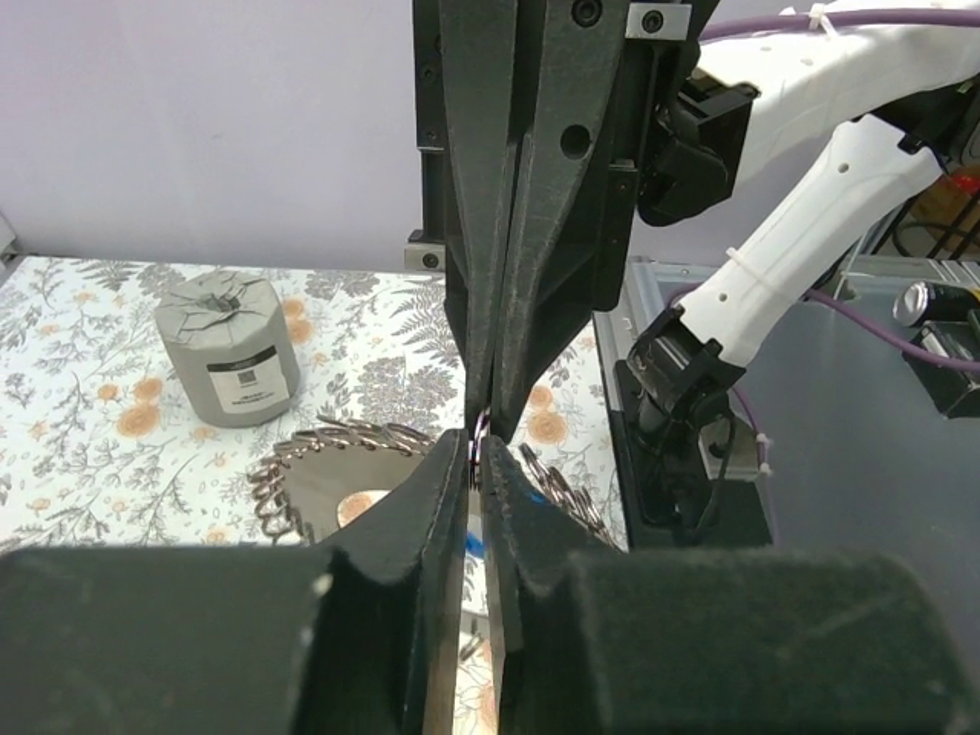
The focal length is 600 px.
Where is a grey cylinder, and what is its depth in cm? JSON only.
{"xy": [222, 328], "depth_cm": 52.1}
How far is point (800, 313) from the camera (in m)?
0.755
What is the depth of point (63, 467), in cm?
54.8
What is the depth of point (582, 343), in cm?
69.5
